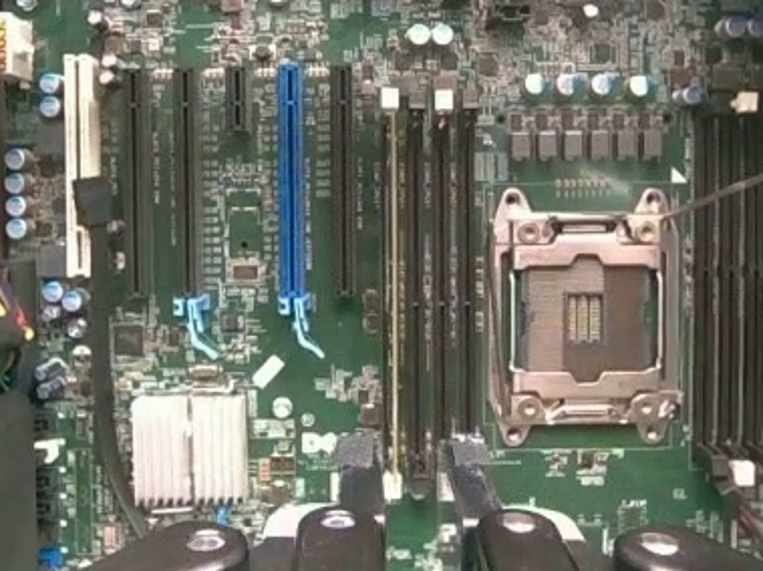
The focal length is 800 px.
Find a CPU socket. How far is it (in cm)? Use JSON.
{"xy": [584, 316], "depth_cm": 31.6}
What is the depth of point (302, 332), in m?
0.308
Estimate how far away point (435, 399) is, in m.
0.316
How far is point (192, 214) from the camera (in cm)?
30.9
